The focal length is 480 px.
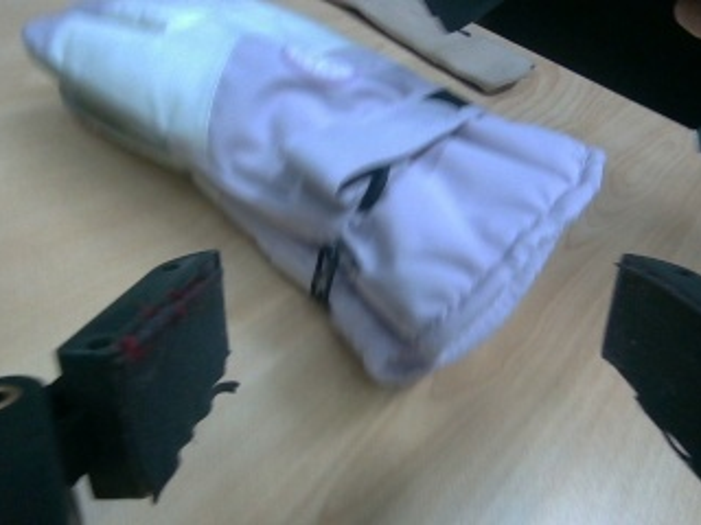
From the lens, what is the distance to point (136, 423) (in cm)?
6.6

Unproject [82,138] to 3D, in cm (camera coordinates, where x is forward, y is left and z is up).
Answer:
(25.1, 13.8, 6.4)

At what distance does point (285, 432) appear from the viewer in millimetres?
161

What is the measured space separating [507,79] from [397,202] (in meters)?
0.27

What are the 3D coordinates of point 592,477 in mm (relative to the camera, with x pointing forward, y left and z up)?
(164, -86, -77)

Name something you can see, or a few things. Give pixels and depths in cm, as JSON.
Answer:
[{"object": "cuff", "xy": [423, 252], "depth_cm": 14.7}]

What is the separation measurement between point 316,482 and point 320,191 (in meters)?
0.09

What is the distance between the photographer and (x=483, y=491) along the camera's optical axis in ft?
0.51

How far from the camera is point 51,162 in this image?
0.767 feet

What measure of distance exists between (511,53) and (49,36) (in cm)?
34.3

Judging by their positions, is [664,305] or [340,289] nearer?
[664,305]

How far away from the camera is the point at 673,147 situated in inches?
13.91

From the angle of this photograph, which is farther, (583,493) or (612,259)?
(612,259)

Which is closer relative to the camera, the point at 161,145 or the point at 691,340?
the point at 691,340

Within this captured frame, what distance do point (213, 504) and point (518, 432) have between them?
0.353ft

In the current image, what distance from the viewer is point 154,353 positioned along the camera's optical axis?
7.1 cm

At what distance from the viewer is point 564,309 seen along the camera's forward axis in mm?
220

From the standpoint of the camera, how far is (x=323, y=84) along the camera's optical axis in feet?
0.59
